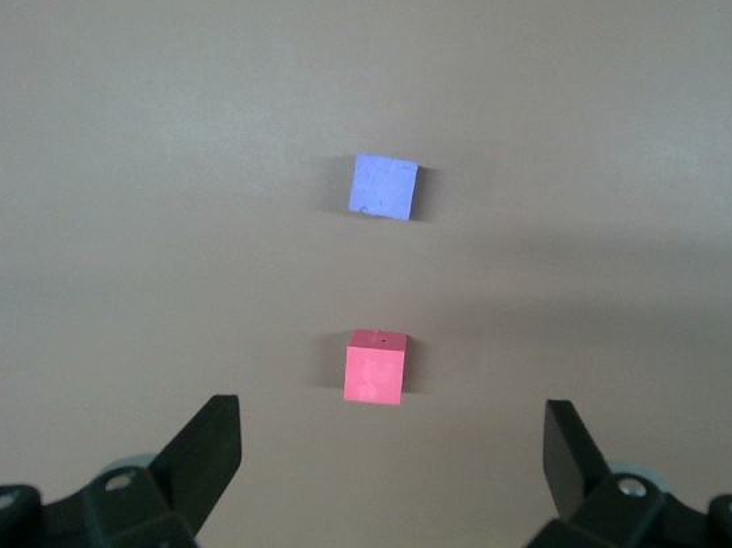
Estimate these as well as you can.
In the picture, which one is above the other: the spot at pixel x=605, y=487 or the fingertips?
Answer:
the fingertips
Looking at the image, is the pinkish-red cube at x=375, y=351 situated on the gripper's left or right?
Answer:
left
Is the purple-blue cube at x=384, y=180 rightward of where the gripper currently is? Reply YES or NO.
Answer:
NO
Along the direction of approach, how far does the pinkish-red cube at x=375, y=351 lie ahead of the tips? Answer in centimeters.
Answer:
36.4 centimeters
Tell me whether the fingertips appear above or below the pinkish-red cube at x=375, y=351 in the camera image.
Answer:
below
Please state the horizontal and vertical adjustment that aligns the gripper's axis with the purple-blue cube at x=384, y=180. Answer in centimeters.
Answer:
3.1 centimeters to the left, then 8.4 centimeters up
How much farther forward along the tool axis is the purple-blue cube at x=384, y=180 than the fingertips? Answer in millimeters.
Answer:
361 millimeters
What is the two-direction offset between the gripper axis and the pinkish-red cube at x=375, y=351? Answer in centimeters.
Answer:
4.2 centimeters to the left, then 9.2 centimeters down
